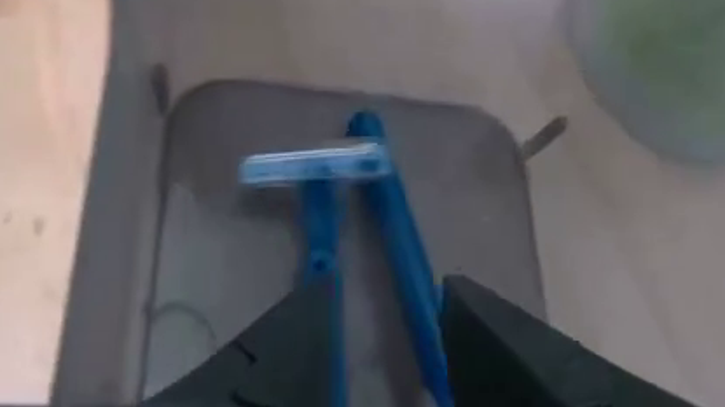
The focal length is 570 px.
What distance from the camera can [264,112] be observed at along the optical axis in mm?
178

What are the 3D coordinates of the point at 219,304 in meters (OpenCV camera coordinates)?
(-0.039, 0.028, 0.153)

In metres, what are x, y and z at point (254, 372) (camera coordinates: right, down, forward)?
(-0.013, 0.020, 0.066)

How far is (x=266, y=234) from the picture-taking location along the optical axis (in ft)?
0.54

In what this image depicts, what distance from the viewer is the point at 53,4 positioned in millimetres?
174

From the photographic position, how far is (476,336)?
0.277ft

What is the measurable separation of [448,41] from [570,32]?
54 millimetres

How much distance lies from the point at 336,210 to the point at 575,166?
0.09m

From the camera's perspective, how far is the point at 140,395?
14.0 cm

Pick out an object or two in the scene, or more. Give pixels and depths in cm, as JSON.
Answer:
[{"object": "blue razors", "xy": [317, 229], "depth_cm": 16.4}]

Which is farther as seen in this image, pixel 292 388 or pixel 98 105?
pixel 98 105

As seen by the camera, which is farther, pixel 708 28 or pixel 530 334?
pixel 708 28

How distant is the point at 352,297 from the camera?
0.538 ft

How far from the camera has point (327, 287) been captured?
0.10m

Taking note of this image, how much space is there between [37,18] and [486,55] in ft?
0.50

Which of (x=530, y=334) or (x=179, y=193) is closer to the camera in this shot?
(x=530, y=334)

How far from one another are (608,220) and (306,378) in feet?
0.50

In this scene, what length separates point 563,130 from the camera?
19.6cm
